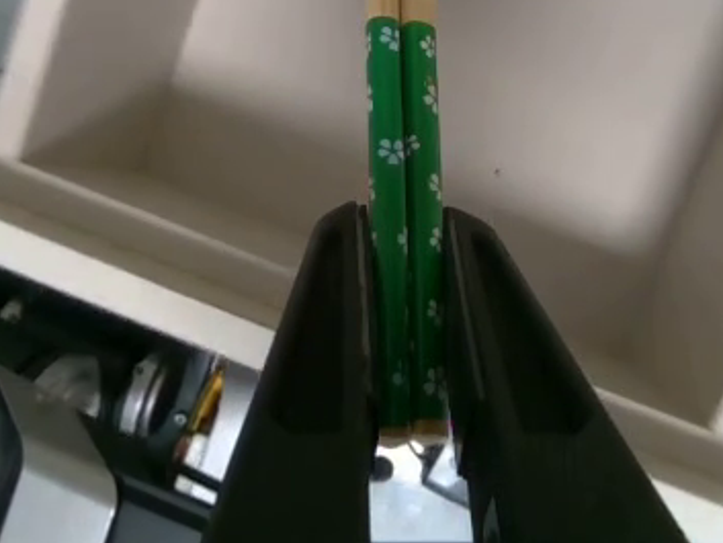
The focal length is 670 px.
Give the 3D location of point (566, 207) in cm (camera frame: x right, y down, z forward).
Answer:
(12.6, -4.0, 41.7)

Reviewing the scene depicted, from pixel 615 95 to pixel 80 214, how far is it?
1.031 feet

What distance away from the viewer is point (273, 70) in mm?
417

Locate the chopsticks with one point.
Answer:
(398, 146)

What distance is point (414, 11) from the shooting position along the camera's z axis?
0.140 metres

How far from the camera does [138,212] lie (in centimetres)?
29.6

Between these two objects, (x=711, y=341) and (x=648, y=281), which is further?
(x=648, y=281)

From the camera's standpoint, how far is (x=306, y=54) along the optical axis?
0.414 m

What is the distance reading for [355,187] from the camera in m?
0.423

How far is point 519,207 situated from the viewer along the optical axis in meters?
0.419

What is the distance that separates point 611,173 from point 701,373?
0.154 metres

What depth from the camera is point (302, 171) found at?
425 millimetres

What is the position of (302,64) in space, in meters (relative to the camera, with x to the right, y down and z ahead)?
(-0.038, -0.130, 0.415)

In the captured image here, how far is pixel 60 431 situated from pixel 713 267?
0.310 meters

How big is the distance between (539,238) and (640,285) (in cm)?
6.9

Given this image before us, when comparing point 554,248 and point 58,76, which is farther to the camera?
point 554,248

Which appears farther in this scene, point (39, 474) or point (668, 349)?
point (668, 349)

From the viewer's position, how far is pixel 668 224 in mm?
413
